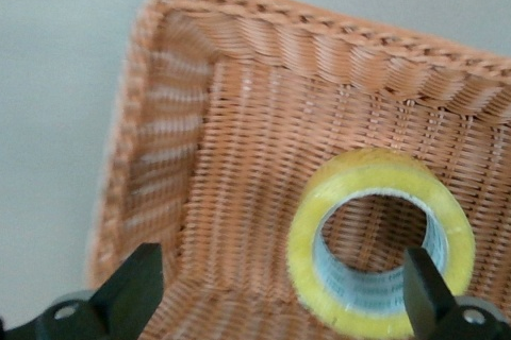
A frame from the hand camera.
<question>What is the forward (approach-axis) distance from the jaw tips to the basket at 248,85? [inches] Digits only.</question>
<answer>5.4</answer>
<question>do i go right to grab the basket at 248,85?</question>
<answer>Nope</answer>
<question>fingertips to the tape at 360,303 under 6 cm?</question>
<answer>Nope</answer>
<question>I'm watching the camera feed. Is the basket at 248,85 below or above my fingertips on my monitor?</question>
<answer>Above</answer>
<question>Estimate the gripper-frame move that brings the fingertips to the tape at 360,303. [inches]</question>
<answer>right 1.7, down 2.7, forward 3.7</answer>
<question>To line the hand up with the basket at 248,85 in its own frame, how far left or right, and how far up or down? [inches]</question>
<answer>left 1.3, up 2.8</answer>
